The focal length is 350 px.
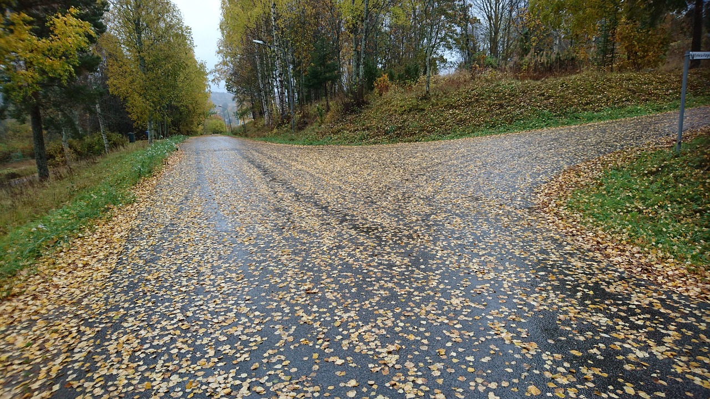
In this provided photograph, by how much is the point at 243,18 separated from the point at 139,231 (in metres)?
27.5

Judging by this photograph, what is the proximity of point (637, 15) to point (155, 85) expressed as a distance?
94.8 ft

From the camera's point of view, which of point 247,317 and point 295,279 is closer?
point 247,317

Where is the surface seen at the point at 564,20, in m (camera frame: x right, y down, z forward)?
(14.27, -12.20, 23.94)

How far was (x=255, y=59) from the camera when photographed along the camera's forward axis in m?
35.4

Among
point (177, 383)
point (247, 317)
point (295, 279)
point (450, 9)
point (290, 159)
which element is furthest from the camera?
point (450, 9)

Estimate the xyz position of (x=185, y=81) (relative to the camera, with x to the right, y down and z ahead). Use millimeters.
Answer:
(-14637, -10181, 30422)

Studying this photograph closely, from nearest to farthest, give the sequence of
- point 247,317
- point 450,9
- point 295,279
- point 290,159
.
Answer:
point 247,317 < point 295,279 < point 290,159 < point 450,9

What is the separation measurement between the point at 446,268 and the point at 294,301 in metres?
2.34

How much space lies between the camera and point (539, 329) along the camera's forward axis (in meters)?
3.90

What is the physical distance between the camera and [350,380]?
327 centimetres

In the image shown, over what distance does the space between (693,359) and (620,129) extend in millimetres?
12204

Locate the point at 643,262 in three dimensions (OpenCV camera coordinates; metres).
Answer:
(4.34, 0.95, 5.29)

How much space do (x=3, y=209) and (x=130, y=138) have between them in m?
25.1

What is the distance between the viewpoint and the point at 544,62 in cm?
2188

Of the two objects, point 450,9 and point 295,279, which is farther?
point 450,9

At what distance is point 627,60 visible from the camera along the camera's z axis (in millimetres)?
20406

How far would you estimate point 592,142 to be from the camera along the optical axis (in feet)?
39.3

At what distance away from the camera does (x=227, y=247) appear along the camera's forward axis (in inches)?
259

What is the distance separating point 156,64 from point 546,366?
29346mm

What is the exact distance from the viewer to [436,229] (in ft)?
22.8

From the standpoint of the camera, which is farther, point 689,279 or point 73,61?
point 73,61

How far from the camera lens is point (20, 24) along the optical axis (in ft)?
18.1
